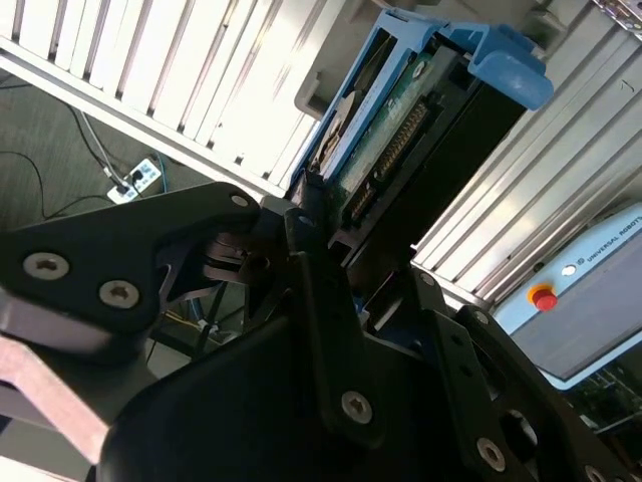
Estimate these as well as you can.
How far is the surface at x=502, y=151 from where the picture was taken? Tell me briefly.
Its depth is about 0.493 m.
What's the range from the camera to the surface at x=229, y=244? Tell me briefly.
0.109 m.
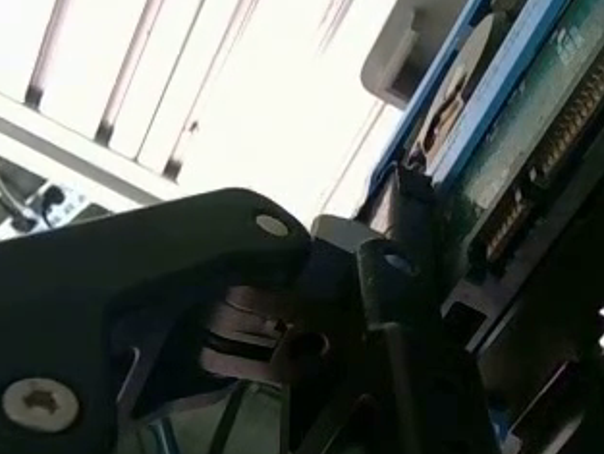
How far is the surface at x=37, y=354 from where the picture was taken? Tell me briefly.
Its depth is about 0.076 m.
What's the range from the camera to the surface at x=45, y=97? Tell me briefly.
0.442 m.
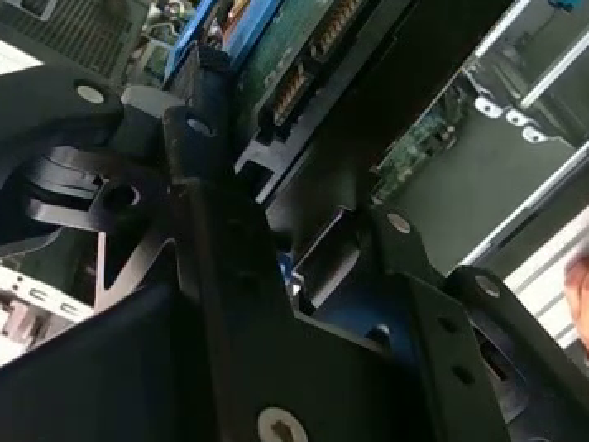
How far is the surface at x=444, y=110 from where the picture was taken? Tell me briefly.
Its depth is about 0.522 m.
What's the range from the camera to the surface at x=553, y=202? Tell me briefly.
0.392 m.
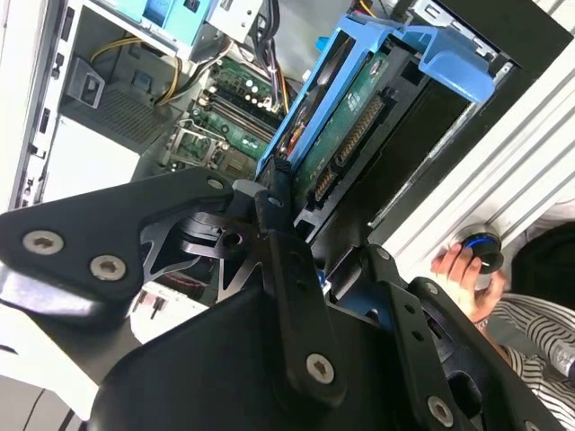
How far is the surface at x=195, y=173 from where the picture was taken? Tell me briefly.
Its depth is about 0.107 m.
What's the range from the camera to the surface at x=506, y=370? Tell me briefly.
0.092 m.
